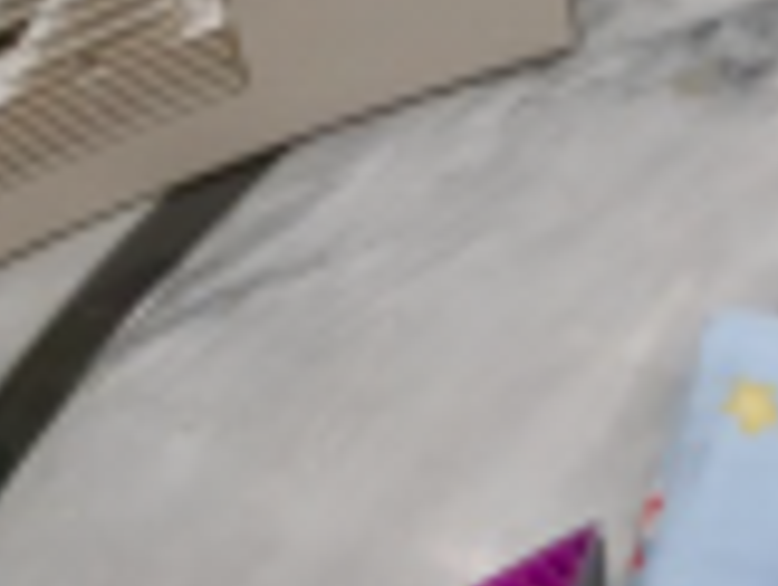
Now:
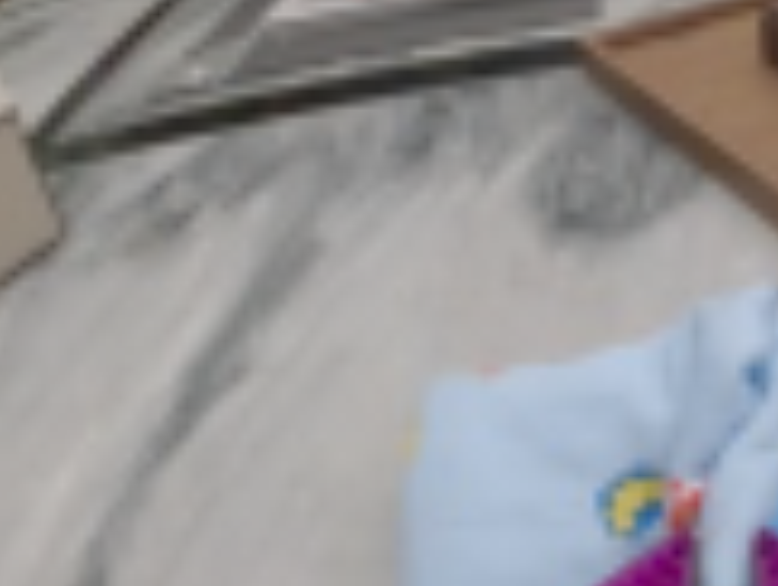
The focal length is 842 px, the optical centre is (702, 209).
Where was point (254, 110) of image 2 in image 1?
out of view
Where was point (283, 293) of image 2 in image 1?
out of view
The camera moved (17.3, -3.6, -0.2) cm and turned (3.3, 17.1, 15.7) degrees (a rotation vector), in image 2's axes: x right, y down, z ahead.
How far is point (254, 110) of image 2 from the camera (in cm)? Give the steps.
Same point in image 1: out of view, so can't triangulate
Depth by eye ≈ 49.4 cm
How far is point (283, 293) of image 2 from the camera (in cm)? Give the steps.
Same point in image 1: out of view, so can't triangulate
Depth by eye ≈ 33.9 cm
